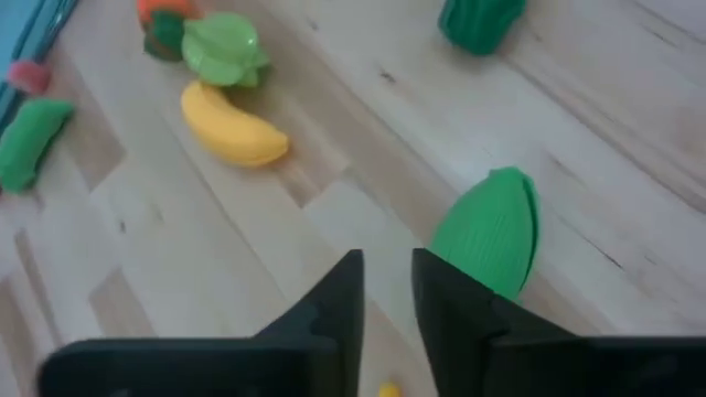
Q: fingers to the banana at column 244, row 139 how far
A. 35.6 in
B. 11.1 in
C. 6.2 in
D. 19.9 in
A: C.
